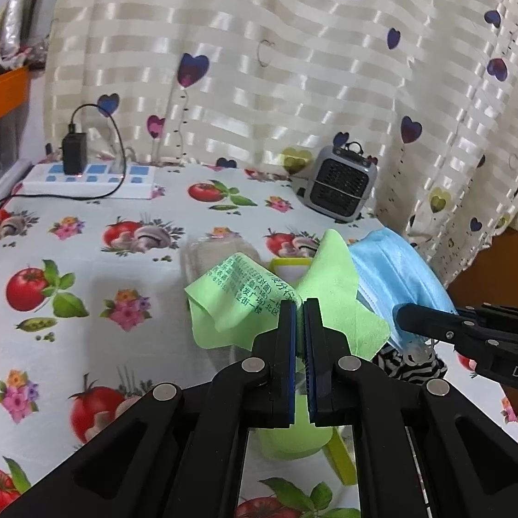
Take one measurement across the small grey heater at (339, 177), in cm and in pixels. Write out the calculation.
Physical span ≈ 11.8 cm
Edges: (313, 165), (369, 191)
Span in pixels = √((369 − 313)² + (191 − 165)²) = 62 px
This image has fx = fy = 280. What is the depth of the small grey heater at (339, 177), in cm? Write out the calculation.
Distance = focal length × physical span / span in pixels = 280 × 11.8 / 62 = 53.3 cm
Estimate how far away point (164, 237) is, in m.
0.37
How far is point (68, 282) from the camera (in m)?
0.25
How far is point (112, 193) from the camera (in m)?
0.39
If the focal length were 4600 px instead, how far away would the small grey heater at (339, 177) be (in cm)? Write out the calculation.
Distance = focal length × physical span / span in pixels = 4600 × 11.8 / 62 = 875.5 cm
